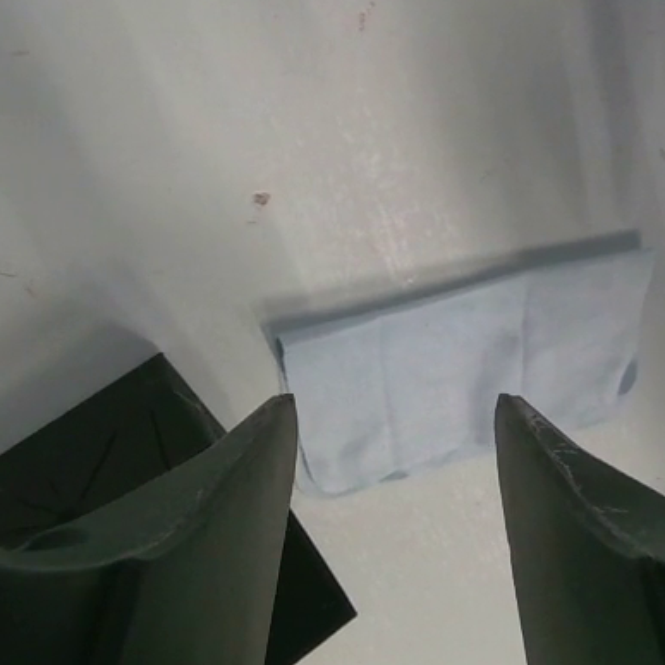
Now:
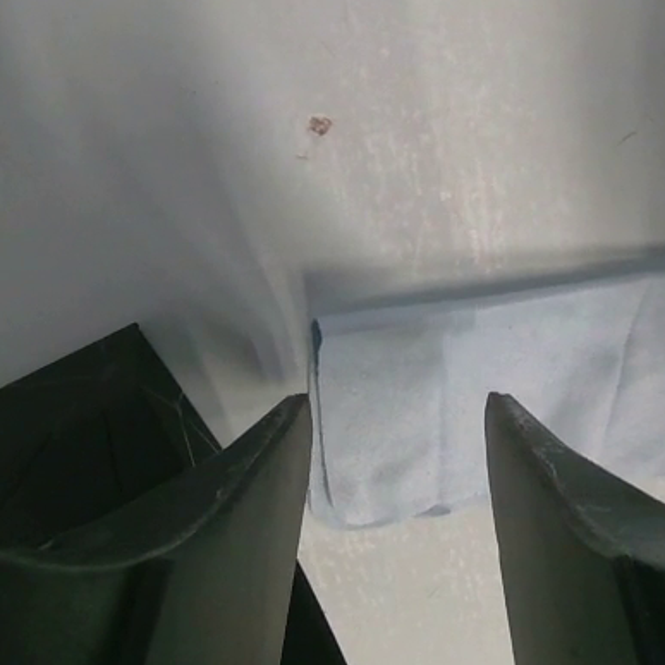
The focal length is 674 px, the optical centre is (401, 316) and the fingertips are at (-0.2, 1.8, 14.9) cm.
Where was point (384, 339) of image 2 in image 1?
[331, 345]
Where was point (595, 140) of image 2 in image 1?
[464, 179]
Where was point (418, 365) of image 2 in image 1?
[361, 362]
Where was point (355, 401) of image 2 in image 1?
[317, 395]
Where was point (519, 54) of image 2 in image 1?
[397, 127]
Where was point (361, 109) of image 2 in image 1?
[289, 182]
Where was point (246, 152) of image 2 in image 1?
[211, 224]
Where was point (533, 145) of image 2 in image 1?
[419, 189]
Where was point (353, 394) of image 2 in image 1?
[315, 390]
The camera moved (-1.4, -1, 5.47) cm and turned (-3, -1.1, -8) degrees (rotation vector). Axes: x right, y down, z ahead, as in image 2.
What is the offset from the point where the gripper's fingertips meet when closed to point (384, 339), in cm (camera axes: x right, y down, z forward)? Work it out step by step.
Match in image 1: (331, 345)
Lens distortion: small
Without the rotation = (331, 345) rotated by (3, 1.1, 8) degrees = (343, 301)
Parallax in x = 343 - 384 = -41 px
Pixels from centre = 343 - 401 = -58 px
Depth = (focal length * move right - pixels from centre * move ahead) / parallax = (674 * (-1.4) - (-58) * 5.47) / (-41) = (-943.6 - (-317.26)) / (-41) = -626.34 / (-41) = 15.3 cm
Right of the camera = (x - centre x) * depth / focal length = (384 - 401) * 15.3 / 674 = -0.4 cm
Down from the camera = (y - centre y) * depth / focal length = (339 - 316) * 15.3 / 674 = 0.5 cm
Offset = (right, down, depth) - fingertips = (-0.4, 0.5, 15.3) - (-0.2, 1.8, 14.9) = (-0.2, -1.3, 0.4) cm
Between the fingers? maybe
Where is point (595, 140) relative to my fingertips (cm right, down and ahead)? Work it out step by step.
Match in image 1: (464, 179)
Lens distortion: small
Without the rotation = (464, 179) rotated by (3, 1.1, 8) degrees = (499, 153)
Parallax in x = 499 - 595 = -96 px
Pixels from centre = 499 - 401 = 98 px
Depth = (focal length * move right - pixels from centre * move ahead) / parallax = (674 * (-1.4) - 98 * 5.47) / (-96) = (-943.6 - 536.06) / (-96) = -1479.66 / (-96) = 15.4 cm
Right of the camera = (x - centre x) * depth / focal length = (595 - 401) * 15.4 / 674 = 4.4 cm
Down from the camera = (y - centre y) * depth / focal length = (140 - 316) * 15.4 / 674 = -4.0 cm
Offset = (right, down, depth) - fingertips = (4.4, -4.0, 15.4) - (-0.2, 1.8, 14.9) = (4.6, -5.8, 0.5) cm
Between the fingers? no
